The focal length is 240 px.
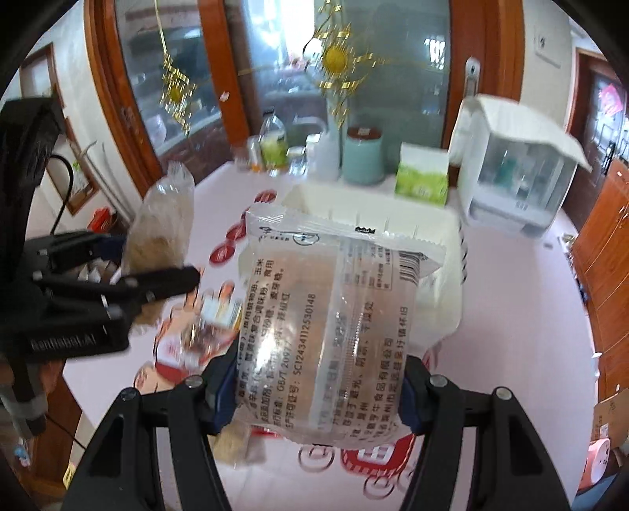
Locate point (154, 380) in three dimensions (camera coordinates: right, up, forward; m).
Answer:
(-0.266, -0.181, 0.300)

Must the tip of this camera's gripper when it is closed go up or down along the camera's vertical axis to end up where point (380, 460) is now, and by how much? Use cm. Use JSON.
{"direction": "down", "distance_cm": 19.8}

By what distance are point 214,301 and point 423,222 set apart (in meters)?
0.396

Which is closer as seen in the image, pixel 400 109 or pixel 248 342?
pixel 248 342

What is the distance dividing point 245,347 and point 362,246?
0.066 m

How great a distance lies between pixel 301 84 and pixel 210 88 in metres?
0.360

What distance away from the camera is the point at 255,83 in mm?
535

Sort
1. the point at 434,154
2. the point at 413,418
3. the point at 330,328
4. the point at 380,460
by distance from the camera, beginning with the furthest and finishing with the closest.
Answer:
1. the point at 434,154
2. the point at 380,460
3. the point at 330,328
4. the point at 413,418

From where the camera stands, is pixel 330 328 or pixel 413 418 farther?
pixel 330 328

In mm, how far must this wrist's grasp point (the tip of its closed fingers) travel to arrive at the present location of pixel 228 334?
252

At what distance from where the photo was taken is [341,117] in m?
0.563

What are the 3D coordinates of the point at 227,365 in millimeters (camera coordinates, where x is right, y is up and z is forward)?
(-36, -39, 89)

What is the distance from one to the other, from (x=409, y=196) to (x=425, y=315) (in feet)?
1.026

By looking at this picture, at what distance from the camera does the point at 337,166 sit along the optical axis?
59.3 cm

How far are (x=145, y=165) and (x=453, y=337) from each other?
1.447m

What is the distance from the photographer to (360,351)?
89 millimetres

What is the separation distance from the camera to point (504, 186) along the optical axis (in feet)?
1.177

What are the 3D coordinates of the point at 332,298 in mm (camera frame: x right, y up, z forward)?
(7, -11, 94)

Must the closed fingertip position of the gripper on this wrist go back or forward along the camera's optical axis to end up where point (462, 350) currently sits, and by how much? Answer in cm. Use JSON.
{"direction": "forward", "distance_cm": 16.9}

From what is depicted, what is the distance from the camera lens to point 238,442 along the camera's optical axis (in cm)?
21.7

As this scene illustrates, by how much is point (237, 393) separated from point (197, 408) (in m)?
0.026

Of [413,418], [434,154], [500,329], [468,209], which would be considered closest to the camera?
[413,418]

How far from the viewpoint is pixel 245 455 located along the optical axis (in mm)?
230

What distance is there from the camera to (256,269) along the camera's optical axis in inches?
4.02

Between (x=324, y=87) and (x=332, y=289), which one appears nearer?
(x=332, y=289)

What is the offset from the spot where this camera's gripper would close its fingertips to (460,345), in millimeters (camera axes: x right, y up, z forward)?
(219, -76, 174)

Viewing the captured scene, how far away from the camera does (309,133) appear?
0.628 m
